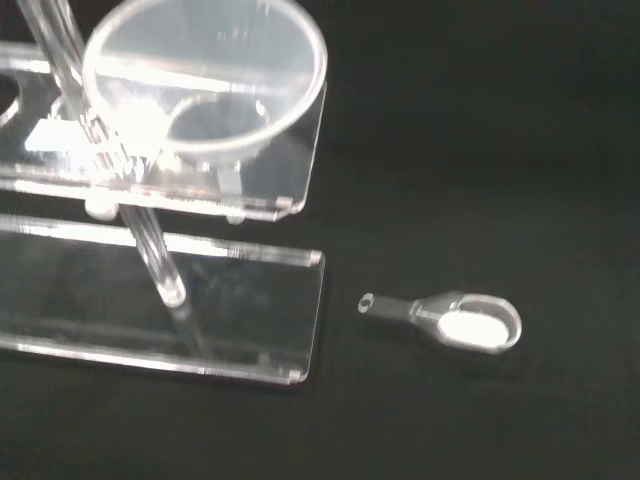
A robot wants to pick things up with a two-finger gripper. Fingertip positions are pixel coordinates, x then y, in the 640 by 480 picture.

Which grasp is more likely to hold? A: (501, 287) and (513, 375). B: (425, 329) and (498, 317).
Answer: A

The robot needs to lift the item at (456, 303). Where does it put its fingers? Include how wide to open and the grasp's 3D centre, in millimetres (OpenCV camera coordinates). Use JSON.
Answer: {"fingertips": [[461, 359], [463, 290]], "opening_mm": 51, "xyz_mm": [94, 56, 412]}

